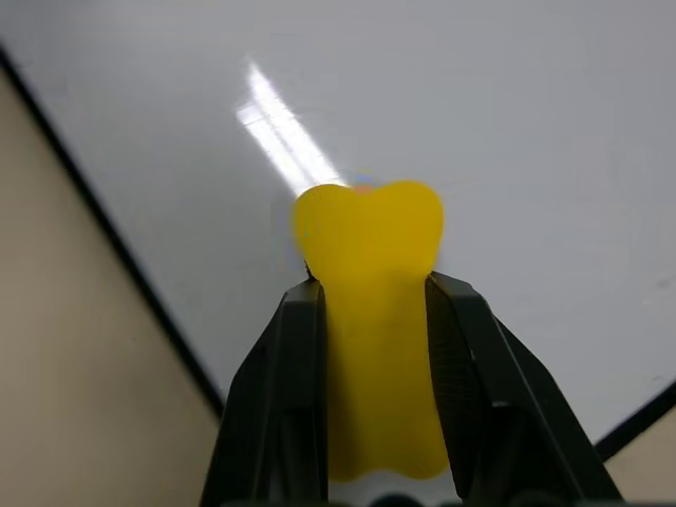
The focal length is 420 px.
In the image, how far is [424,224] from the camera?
0.10 meters

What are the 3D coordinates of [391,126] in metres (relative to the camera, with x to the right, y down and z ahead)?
(0.018, -0.039, 0.128)

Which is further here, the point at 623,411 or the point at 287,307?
the point at 623,411

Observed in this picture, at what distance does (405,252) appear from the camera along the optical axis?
97mm

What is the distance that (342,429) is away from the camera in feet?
0.30

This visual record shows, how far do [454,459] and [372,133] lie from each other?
91 mm

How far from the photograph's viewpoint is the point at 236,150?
123 millimetres

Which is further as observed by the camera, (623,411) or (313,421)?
(623,411)

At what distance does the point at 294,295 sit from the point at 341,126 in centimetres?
6.4

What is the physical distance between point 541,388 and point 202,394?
79mm

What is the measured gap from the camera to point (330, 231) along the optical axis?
0.10 metres

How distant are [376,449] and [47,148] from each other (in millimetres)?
120

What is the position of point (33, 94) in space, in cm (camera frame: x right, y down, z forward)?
(-8.7, -4.6, 12.0)

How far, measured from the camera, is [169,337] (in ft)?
0.36

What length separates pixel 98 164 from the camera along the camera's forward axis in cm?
11.8

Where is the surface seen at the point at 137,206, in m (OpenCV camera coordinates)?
(-0.055, -0.013, 0.116)

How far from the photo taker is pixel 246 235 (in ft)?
0.39

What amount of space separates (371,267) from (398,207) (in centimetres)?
1.6

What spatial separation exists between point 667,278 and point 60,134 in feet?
0.59

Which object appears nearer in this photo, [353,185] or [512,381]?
[512,381]

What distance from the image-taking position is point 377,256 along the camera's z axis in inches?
3.81
